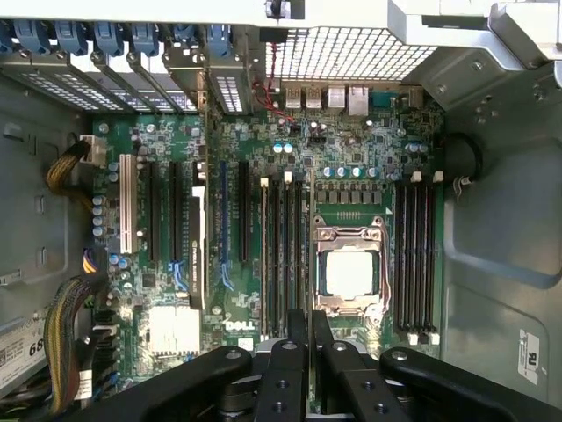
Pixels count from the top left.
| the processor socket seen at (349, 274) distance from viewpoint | 31.5 centimetres |
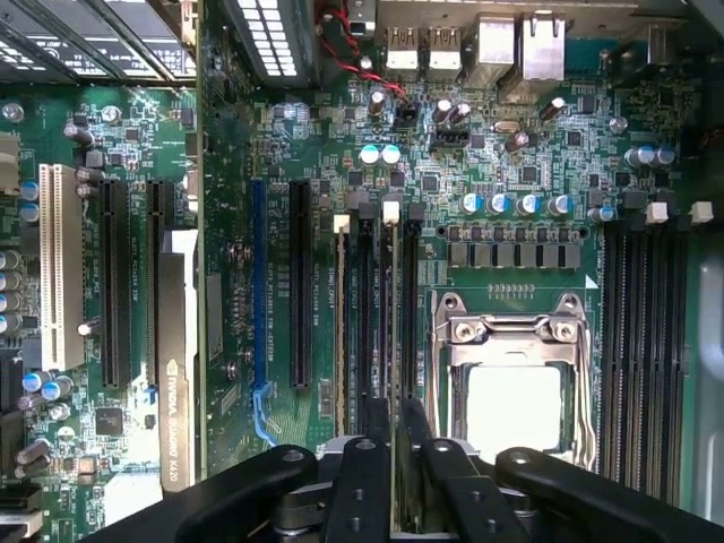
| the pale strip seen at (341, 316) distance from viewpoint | 19.5 centimetres |
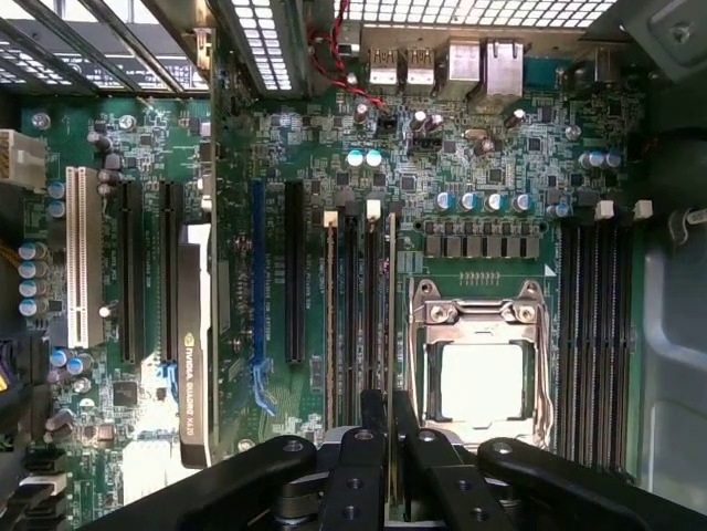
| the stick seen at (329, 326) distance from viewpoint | 21.9 centimetres |
